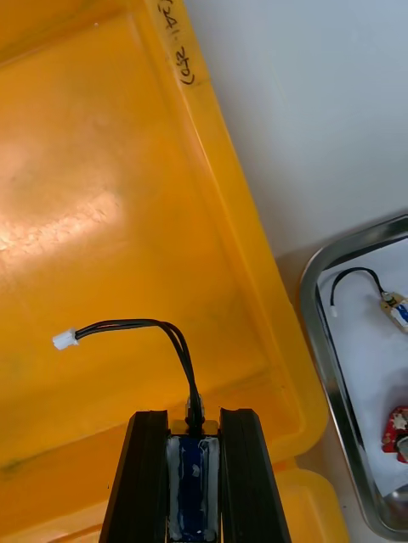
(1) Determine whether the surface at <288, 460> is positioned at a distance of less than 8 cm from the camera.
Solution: no
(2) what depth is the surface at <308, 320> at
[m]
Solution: approx. 0.224 m
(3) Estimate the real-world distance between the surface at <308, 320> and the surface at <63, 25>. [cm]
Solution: approx. 24.1 cm
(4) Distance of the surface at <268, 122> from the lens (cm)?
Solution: approx. 22.6 cm
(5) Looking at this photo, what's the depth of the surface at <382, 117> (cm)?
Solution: approx. 22.7 cm
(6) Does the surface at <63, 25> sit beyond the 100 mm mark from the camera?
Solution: yes
